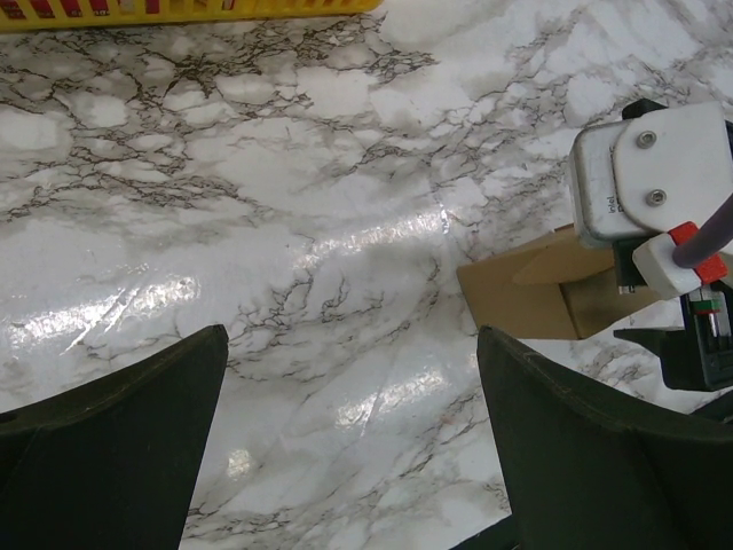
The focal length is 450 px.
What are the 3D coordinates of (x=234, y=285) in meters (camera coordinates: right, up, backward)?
(-0.091, -0.004, -0.300)

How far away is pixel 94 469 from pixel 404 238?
0.948 ft

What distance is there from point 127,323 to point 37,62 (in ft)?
0.555

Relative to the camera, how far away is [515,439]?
11.2 cm

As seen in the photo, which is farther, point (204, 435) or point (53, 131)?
point (53, 131)

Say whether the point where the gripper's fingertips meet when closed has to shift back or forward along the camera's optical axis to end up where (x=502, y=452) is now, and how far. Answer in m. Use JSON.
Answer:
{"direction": "back", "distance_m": 0.024}

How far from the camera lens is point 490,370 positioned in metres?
0.136

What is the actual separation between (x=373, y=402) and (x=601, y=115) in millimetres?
363

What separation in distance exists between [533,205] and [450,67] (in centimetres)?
14.1

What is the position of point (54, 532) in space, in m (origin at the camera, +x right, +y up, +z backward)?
(-0.050, -0.040, -0.071)

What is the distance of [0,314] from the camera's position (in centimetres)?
25.2

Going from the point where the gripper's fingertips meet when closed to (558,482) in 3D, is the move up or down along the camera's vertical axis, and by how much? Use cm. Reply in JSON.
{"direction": "down", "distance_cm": 2.1}

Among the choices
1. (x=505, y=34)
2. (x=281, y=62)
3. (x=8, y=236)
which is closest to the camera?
(x=8, y=236)

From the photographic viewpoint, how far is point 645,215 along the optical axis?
0.466 feet

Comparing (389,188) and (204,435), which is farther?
(389,188)

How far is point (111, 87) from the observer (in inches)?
11.24

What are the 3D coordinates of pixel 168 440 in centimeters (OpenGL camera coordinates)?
(-4.9, -3.9, -10.8)

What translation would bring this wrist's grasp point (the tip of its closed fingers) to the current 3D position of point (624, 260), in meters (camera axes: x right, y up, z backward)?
(0.098, 0.026, -0.010)

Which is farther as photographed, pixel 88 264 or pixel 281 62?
pixel 281 62

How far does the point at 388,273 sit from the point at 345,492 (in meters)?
0.159

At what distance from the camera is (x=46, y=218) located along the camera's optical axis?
0.869ft

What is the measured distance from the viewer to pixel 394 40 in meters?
0.366

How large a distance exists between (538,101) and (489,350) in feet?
1.177

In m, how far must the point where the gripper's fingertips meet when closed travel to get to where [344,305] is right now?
0.178

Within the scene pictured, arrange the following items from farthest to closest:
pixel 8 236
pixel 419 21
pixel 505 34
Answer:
pixel 505 34 > pixel 419 21 > pixel 8 236

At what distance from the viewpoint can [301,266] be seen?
0.318 m

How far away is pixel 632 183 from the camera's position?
145 millimetres
